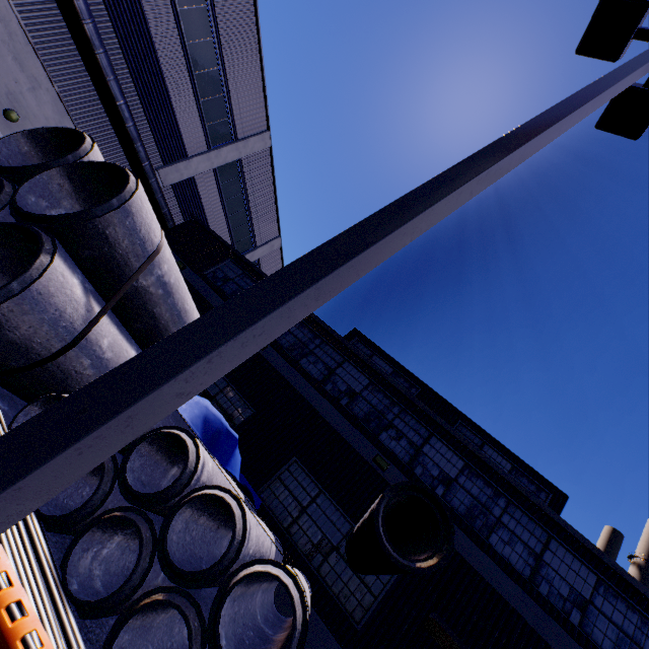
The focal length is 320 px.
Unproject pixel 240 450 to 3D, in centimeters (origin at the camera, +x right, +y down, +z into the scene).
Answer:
(-258, 390, 1002)

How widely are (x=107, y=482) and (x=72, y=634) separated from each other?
1609mm

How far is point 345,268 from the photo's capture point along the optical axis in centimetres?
147

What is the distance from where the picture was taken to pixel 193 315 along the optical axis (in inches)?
338

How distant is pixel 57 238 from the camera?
538 cm

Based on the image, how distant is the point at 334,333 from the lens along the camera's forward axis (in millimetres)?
12680

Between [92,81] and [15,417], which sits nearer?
[15,417]

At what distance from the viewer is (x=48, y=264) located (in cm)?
467

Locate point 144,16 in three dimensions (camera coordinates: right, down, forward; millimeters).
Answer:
(-7475, -12782, 13477)

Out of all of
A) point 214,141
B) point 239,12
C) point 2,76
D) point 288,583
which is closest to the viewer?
point 288,583

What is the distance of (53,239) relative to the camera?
16.4 ft

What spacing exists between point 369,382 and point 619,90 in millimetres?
9600

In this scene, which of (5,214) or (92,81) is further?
(92,81)

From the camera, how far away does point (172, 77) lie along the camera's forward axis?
50.5 ft

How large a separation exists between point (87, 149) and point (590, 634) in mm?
15816

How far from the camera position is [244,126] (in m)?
19.3

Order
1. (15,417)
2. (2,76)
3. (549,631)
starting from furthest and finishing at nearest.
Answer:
(2,76), (549,631), (15,417)

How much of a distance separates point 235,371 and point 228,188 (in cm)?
1445

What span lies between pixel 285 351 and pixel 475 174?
35.3 feet

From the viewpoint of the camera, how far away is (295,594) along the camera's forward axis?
3.55 m

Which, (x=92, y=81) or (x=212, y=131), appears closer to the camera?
(x=92, y=81)

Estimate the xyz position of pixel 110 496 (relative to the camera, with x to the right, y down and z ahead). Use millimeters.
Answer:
(-2750, 2204, 4160)

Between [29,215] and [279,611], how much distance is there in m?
9.69
